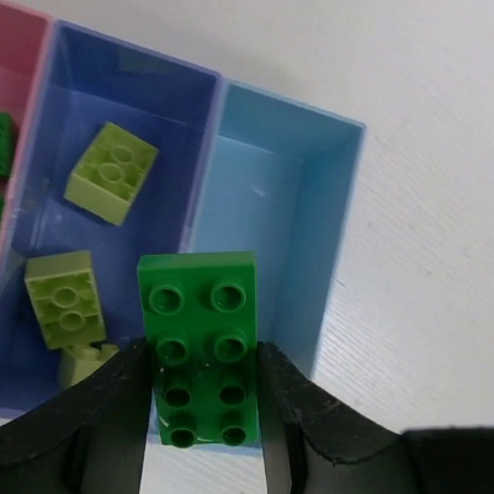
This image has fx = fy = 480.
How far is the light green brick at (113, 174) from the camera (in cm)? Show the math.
Actual size ~ 3.3 cm
Endpoints: (82, 157), (140, 188)
Size in the image = sqrt((140 - 82)**2 + (188 - 157)**2) = 66 px
Depth = focal length * actual size / size in the image = 480 * 3.3 / 66 = 24.0 cm
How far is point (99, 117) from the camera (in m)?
0.269
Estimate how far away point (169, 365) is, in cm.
14.0
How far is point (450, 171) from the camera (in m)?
0.329
